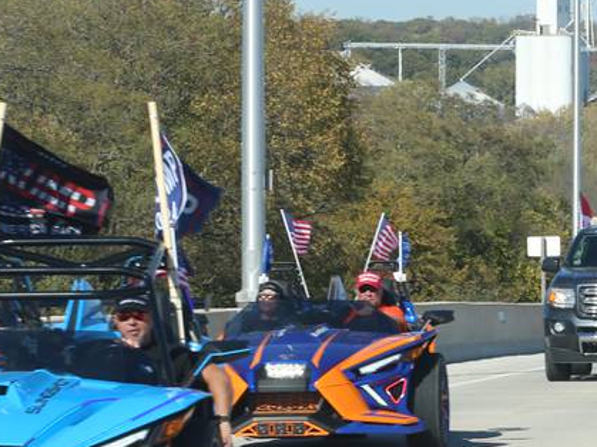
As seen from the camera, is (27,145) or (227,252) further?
(227,252)

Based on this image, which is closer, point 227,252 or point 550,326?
point 550,326

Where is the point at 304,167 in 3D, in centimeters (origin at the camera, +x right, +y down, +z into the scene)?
(16, -153, 5688)

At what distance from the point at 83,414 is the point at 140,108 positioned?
4032cm

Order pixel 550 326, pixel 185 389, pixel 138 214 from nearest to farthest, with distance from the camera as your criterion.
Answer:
pixel 185 389 < pixel 550 326 < pixel 138 214

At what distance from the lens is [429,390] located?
15218mm

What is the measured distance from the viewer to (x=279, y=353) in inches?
590

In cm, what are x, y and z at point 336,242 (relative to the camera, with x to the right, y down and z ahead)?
(112, 56, 6071)

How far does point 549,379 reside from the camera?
87.2 ft

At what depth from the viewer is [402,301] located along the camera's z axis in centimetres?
1903

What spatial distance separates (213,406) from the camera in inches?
374

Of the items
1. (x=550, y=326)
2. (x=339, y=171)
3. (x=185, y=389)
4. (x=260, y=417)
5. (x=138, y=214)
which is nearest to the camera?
(x=185, y=389)

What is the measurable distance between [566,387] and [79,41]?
27803mm

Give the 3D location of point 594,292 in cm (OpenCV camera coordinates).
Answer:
(370, 86, 2610)

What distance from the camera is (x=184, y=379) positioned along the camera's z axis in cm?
1042

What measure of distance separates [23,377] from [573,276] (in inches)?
699

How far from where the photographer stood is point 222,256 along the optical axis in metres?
52.3

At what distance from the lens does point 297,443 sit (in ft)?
54.7

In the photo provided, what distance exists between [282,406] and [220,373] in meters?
2.89

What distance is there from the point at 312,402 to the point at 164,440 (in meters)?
5.95

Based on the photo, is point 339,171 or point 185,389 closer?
point 185,389

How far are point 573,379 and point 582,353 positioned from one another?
1.03m

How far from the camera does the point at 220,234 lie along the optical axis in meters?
52.2
